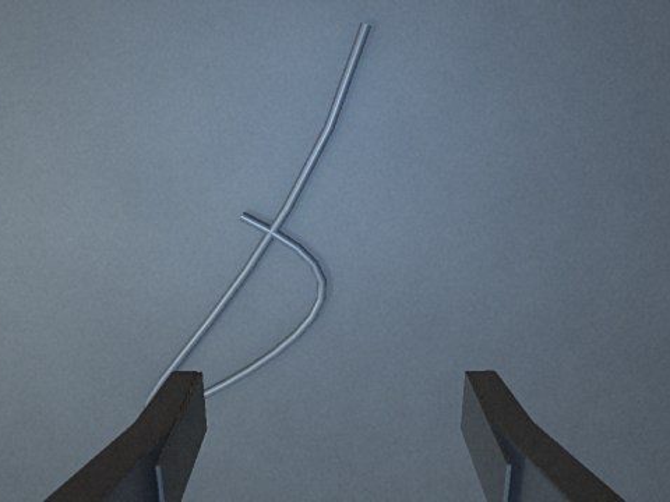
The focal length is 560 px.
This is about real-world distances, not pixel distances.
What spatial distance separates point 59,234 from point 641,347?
1.158 feet

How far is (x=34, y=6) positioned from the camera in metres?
0.283

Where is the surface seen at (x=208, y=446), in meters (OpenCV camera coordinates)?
(-0.083, 0.130, 0.367)

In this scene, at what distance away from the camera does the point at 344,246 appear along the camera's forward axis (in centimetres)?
32.0

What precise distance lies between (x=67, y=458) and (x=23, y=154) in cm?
20.3

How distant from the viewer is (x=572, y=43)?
0.930 feet

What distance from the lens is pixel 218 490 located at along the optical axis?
0.378 meters

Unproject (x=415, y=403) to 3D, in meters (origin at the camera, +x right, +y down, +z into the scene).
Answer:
(0.051, 0.097, 0.353)

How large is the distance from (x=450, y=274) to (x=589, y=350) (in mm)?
101

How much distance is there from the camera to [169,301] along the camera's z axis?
1.095 ft

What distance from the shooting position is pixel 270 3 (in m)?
0.280

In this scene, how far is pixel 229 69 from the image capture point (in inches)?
11.44

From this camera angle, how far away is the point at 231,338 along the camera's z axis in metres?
0.341

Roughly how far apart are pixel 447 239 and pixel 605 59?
123 mm

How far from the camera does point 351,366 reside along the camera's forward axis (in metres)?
0.346

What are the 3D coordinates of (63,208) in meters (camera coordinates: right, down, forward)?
(-0.155, -0.024, 0.316)
